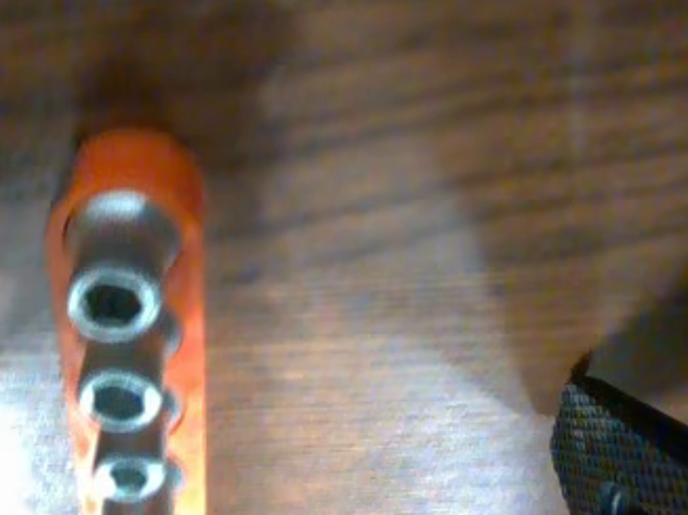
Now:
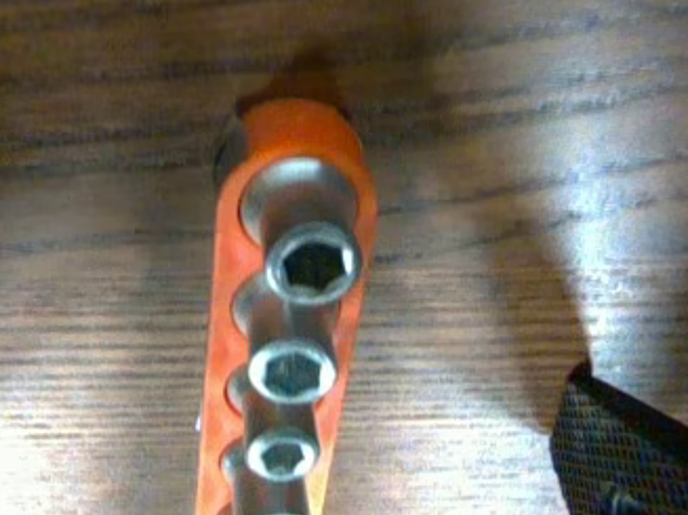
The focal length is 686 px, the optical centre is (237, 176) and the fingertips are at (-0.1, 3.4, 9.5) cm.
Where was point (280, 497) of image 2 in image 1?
[139, 513]
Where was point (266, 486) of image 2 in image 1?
[123, 503]
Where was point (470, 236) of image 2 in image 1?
[322, 255]
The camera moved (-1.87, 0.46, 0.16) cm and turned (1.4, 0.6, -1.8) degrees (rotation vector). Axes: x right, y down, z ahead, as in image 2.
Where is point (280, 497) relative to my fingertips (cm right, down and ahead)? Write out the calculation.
In image 1: (139, 513)
Lens distortion: small
Without the rotation = (139, 513) rotated by (-1.4, -0.6, 1.8) degrees = (119, 531)
Disparity in x = 119 - 280 = -161 px
Pixels from centre = 119 - 237 = -118 px
Depth = (focal length * move right - pixels from centre * move ahead) / disparity = (686 * (-1.87) - (-118) * 0.16) / (-161) = (-1282.82 - (-18.88)) / (-161) = -1263.94 / (-161) = 7.9 cm
Right of the camera = (x - centre x) * depth / focal length = (280 - 237) * 7.9 / 686 = 0.5 cm
Down from the camera = (y - centre y) * depth / focal length = (497 - 176) * 7.9 / 686 = 3.7 cm
Offset = (right, down, depth) - fingertips = (0.5, 3.7, 7.9) - (-0.1, 3.4, 9.5) = (0.6, 0.3, -1.6) cm
Between the fingers? yes
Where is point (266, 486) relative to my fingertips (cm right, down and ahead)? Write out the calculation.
In image 1: (123, 503)
Lens distortion: small
Without the rotation = (123, 503) rotated by (-1.4, -0.6, 1.8) degrees = (104, 521)
Disparity in x = 104 - 266 = -162 px
Pixels from centre = 104 - 237 = -133 px
Depth = (focal length * move right - pixels from centre * move ahead) / disparity = (686 * (-1.87) - (-133) * 0.16) / (-162) = (-1282.82 - (-21.28)) / (-162) = -1261.54 / (-162) = 7.8 cm
Right of the camera = (x - centre x) * depth / focal length = (266 - 237) * 7.8 / 686 = 0.3 cm
Down from the camera = (y - centre y) * depth / focal length = (486 - 176) * 7.8 / 686 = 3.5 cm
Offset = (right, down, depth) - fingertips = (0.3, 3.5, 7.8) - (-0.1, 3.4, 9.5) = (0.4, 0.1, -1.7) cm
Between the fingers? yes
